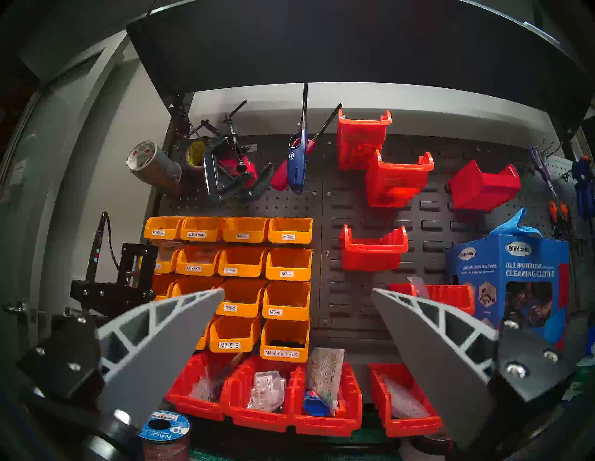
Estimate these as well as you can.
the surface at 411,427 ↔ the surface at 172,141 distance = 89.3 centimetres
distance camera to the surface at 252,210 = 58.0 centimetres
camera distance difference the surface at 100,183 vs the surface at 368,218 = 26.4 centimetres
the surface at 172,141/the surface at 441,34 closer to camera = the surface at 441,34
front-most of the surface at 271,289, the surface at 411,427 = the surface at 411,427
